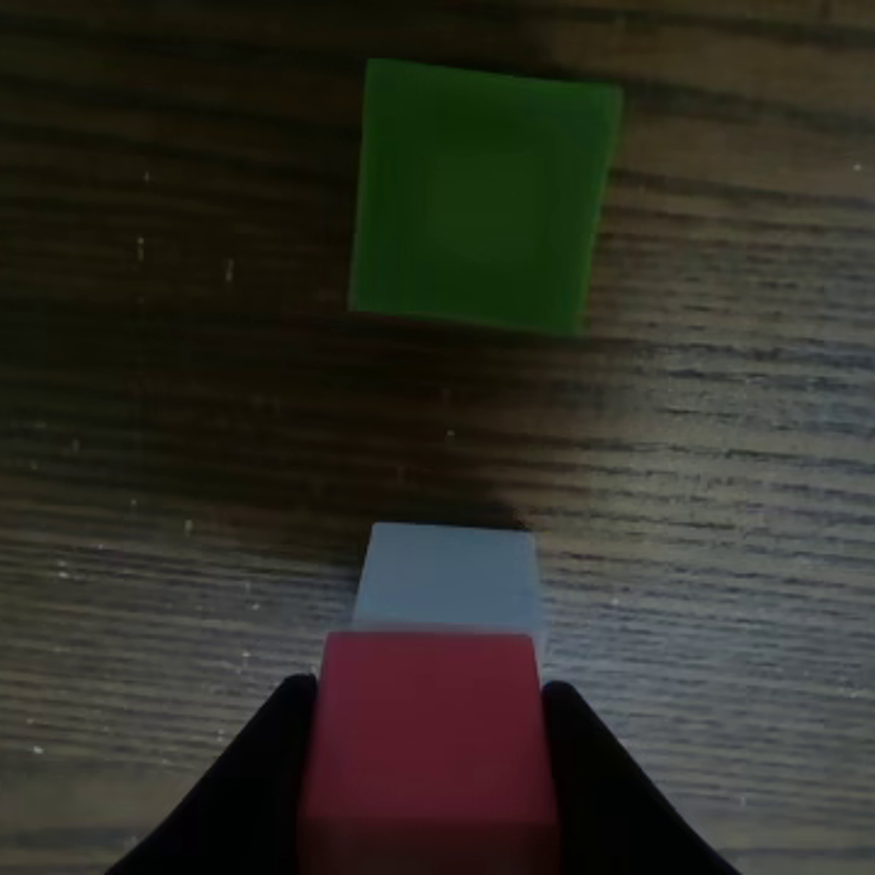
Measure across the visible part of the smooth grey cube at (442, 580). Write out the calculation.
Physical span ≈ 2.6 cm
Endpoints: (362, 569), (538, 594)
Apparent span = √((538 - 362)² + (594 - 569)²) = 178 px
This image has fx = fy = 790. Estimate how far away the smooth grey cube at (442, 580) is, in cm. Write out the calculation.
Depth = focal length × physical span / apparent span = 790 × 2.6 / 178 = 11.5 cm
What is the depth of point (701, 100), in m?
0.101
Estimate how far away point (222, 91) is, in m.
0.104
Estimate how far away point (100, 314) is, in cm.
11.7
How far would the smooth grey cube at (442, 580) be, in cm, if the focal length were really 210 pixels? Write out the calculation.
Depth = focal length × physical span / apparent span = 210 × 2.6 / 178 = 3.1 cm
